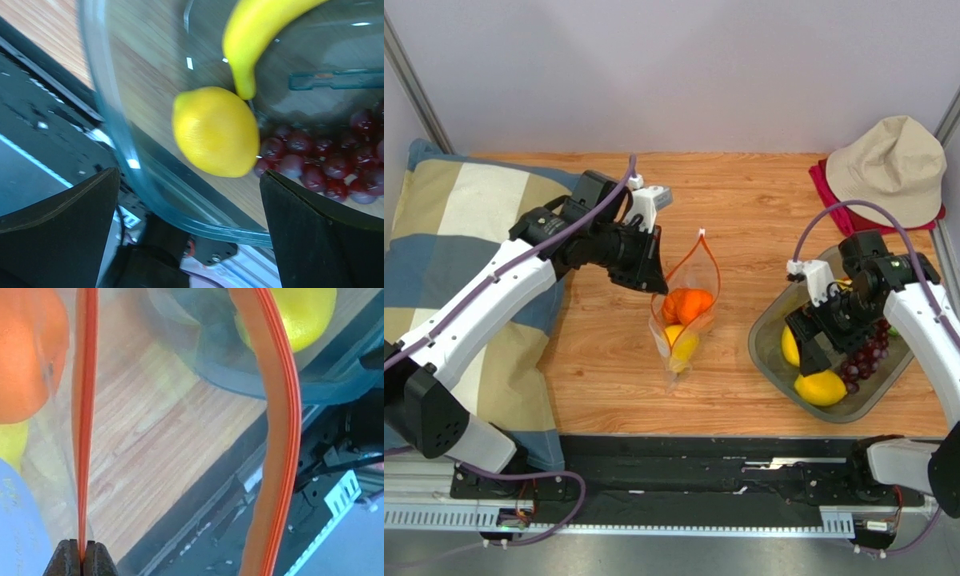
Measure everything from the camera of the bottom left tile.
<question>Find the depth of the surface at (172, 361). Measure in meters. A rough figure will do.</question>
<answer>0.43 meters</answer>
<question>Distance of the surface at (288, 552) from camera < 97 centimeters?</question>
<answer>Yes</answer>
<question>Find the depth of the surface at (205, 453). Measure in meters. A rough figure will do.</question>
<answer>0.46 meters</answer>
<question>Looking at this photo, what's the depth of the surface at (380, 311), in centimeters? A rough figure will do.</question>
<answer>58 centimeters</answer>
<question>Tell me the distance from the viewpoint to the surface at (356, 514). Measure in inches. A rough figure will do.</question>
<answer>24 inches</answer>
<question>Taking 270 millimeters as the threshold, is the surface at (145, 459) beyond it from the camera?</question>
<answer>Yes</answer>
